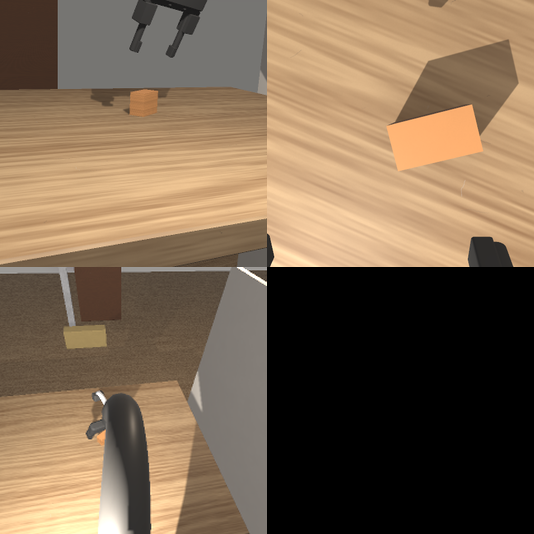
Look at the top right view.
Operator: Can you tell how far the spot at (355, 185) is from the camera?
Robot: 22.7 centimeters.
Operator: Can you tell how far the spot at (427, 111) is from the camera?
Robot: 21.7 centimeters.
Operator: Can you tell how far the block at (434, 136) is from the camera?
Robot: 17.9 centimeters.
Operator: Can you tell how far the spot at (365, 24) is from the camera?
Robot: 21.6 centimeters.
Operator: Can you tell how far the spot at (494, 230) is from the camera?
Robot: 21.9 centimeters.
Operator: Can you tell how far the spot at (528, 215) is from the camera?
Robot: 21.6 centimeters.
